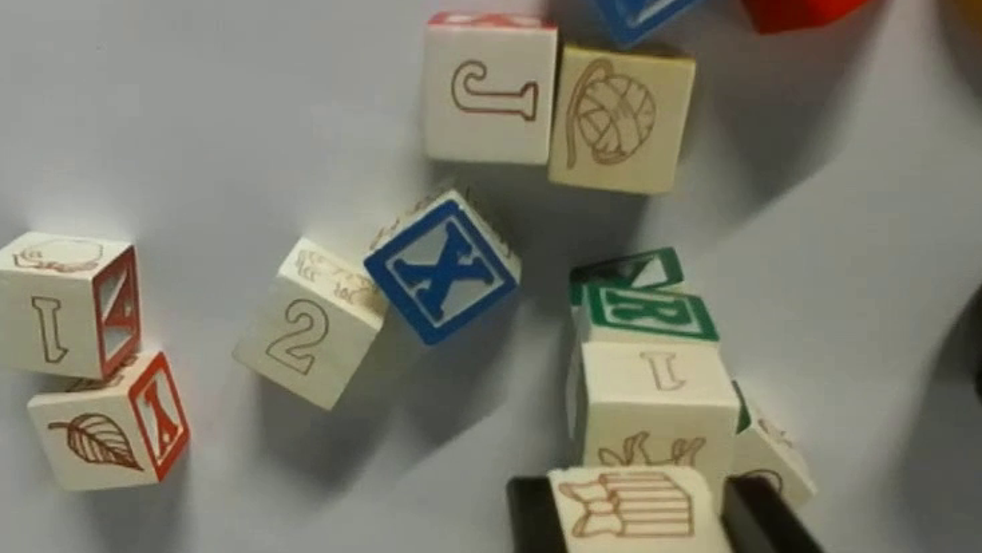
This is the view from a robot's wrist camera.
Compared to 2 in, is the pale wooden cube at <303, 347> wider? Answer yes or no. no
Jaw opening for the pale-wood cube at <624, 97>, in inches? 1.2
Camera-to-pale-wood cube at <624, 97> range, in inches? 8.7
